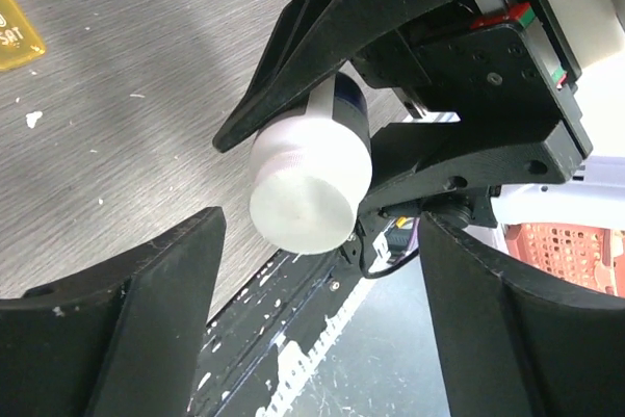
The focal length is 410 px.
Ignoring left-right and up-down, how far ahead of the fingers along the gripper's pointing direction is the bottle? Round it. -> 1cm
Ignoring left-right and up-down, how far ahead of the fingers along the gripper's pointing direction is the yellow two-cell pill box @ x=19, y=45? Round it. -> 11cm
does the gripper's pointing line pass within 5cm of the bottle -> Yep
